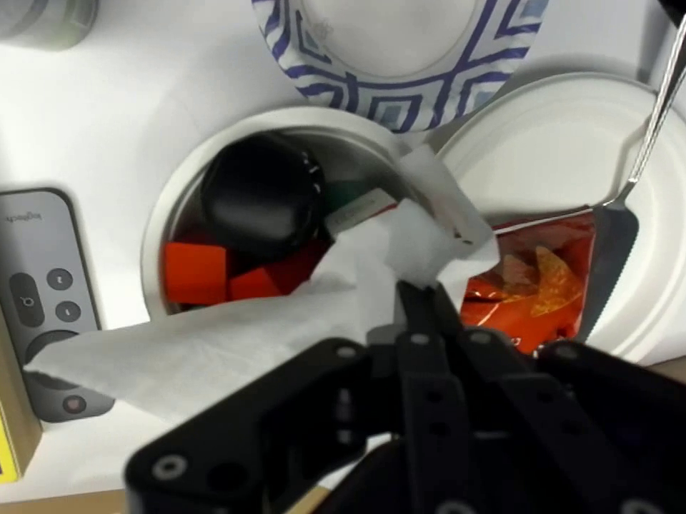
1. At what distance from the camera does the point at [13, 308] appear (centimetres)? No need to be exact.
approximately 28 centimetres
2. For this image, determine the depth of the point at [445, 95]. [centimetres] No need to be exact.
approximately 27 centimetres
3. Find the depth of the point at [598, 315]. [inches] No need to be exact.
approximately 15 inches
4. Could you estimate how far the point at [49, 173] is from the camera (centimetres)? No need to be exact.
approximately 27 centimetres
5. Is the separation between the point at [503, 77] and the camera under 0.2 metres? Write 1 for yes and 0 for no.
0
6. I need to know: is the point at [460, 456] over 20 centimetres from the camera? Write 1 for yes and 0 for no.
0
